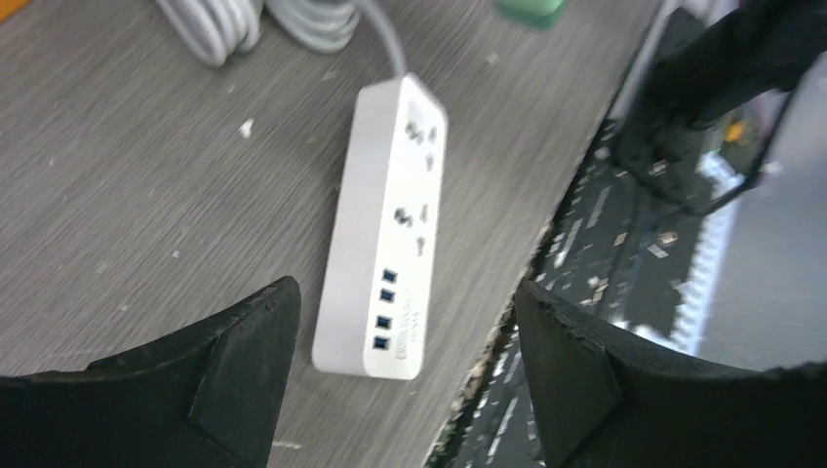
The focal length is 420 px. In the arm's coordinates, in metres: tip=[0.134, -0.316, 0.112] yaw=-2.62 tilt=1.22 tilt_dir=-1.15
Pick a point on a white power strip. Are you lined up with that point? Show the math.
White power strip: at (369, 341)
Going straight down, the gripper lands at: (379, 308)
Offset right in the picture ≈ -0.004 m
Offset up in the picture ≈ -0.015 m
Picture right, in the arm's axes = (cos(yaw), sin(yaw)) = (cos(-2.62), sin(-2.62)) = (-0.867, -0.498)
Picture up, in the arm's axes = (-sin(yaw), cos(yaw)) = (0.498, -0.867)
Move = offset right × picture right + offset up × picture up = -0.004 × (-0.867, -0.498) + (-0.015) × (0.498, -0.867) = (-0.004, 0.015) m
Target = tip + move = (0.134, -0.316) + (-0.004, 0.015) = (0.130, -0.301) m
Length of the move = √((-0.004)² + 0.015²) = 0.016 m
Lined up (within 0.02 m)? 0.016 < 0.02, so yes
